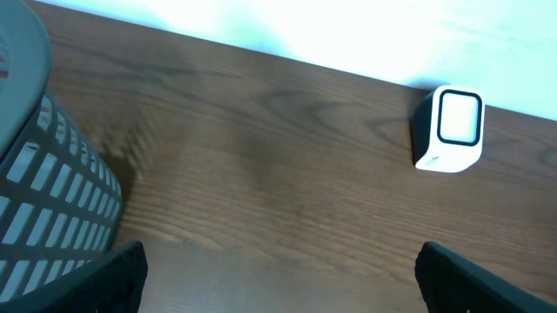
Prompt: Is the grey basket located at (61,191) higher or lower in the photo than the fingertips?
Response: higher

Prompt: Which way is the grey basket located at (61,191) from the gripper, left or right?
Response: left

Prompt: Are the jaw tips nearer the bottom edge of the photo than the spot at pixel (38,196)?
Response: yes

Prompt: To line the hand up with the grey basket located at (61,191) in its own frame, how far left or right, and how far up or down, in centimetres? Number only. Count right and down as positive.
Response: [-17.6, 5.3]

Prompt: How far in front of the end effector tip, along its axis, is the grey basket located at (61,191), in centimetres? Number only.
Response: 11.9

